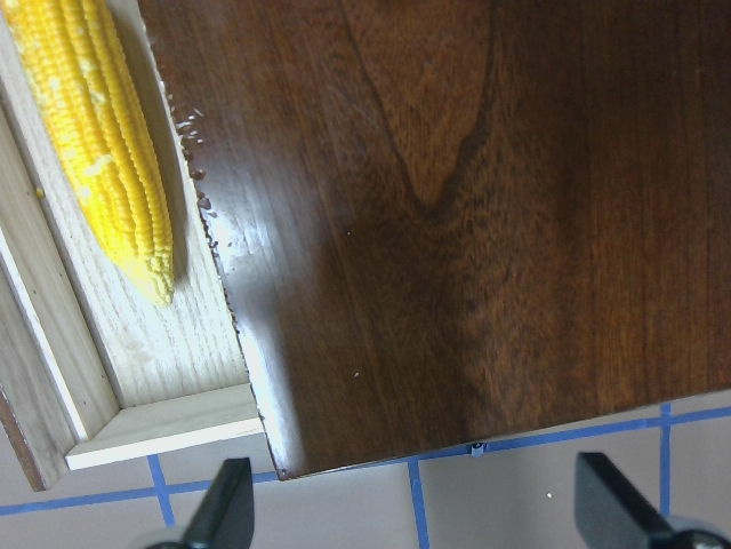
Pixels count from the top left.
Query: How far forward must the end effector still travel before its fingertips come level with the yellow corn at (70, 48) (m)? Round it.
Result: 0.11 m along the approach axis.
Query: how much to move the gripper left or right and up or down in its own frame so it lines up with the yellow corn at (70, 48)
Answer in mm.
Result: Move the gripper 157 mm to the left and 156 mm up.
